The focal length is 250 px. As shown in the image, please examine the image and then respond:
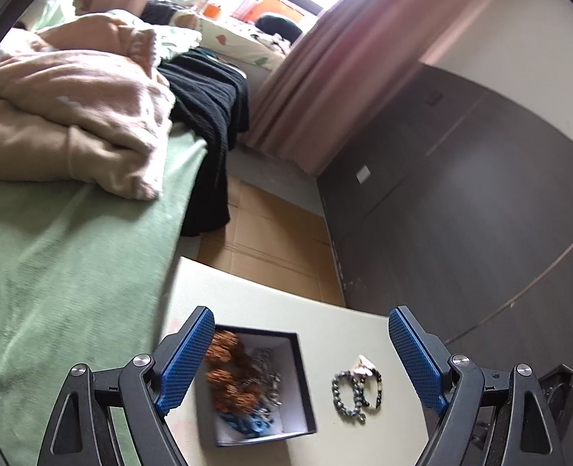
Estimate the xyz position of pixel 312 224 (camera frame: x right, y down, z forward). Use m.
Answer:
(0.149, -0.046, 1.408)

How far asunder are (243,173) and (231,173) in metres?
0.09

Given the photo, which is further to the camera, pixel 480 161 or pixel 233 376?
pixel 480 161

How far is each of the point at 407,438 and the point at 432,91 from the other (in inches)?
58.35

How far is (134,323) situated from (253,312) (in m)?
0.15

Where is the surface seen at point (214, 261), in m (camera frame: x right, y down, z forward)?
(-0.265, 0.102, 0.890)

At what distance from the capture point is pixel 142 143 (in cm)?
30.9

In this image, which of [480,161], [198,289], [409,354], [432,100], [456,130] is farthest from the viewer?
[432,100]

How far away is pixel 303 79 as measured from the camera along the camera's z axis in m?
1.25

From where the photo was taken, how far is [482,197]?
0.68 meters

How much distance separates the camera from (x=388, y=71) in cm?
118.9

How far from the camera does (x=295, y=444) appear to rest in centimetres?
21.1

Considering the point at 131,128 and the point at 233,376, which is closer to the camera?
the point at 233,376

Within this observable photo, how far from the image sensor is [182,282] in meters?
0.28

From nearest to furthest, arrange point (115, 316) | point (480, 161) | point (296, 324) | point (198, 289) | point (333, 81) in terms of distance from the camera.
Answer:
point (115, 316) → point (198, 289) → point (296, 324) → point (480, 161) → point (333, 81)

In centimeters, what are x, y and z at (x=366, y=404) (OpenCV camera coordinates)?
(11.5, 25.3, 29.2)

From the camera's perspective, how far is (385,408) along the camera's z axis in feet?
0.99

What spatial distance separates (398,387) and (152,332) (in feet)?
1.29

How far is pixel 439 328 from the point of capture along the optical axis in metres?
0.67

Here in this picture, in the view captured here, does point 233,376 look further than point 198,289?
No

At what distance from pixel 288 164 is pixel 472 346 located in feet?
5.12

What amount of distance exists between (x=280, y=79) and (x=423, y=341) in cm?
148.0

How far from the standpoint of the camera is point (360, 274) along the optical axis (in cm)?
110.1
